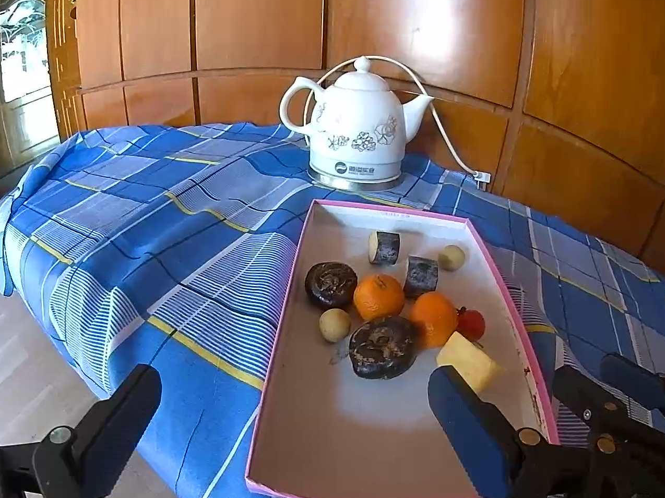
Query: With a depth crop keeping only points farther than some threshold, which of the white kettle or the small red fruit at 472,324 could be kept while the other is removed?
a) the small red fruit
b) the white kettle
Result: b
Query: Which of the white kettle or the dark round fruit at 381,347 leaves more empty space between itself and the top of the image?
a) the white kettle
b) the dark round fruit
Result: b
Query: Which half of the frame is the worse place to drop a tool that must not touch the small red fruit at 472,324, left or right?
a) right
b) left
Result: a
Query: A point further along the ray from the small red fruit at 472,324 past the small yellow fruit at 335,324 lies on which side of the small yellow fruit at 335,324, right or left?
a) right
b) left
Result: b
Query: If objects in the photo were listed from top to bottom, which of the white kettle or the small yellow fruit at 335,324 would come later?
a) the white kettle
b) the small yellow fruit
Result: b
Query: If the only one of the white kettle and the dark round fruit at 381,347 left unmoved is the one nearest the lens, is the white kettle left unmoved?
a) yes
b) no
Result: b
